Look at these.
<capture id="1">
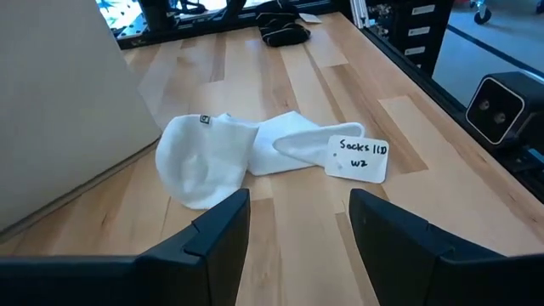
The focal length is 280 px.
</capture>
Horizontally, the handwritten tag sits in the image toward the right.
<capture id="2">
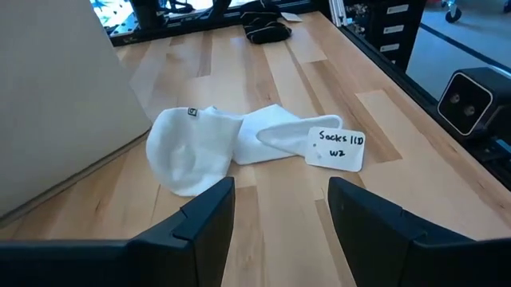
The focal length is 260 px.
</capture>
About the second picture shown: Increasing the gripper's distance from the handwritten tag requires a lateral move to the left.
